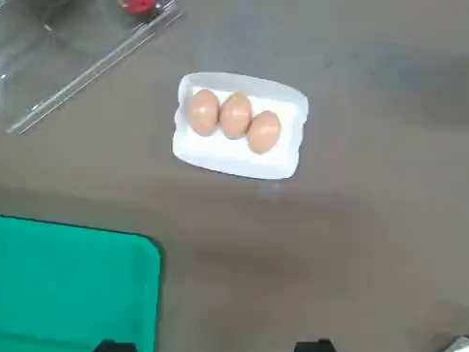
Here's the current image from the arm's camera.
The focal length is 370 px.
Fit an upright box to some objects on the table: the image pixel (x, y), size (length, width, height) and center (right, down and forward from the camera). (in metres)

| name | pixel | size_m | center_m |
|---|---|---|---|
| white foam tray | [216, 152] | [0.174, 0.128, 0.021] | [0.007, -0.066, 0.519] |

